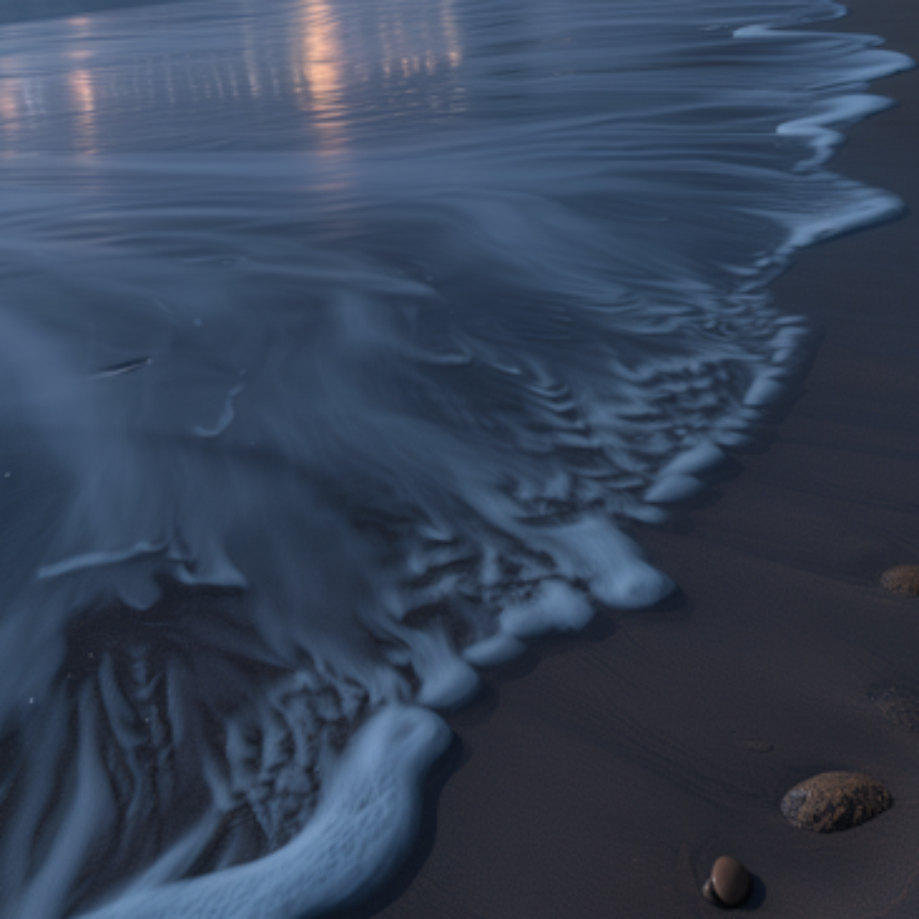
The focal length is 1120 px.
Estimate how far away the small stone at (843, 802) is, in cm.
113.2
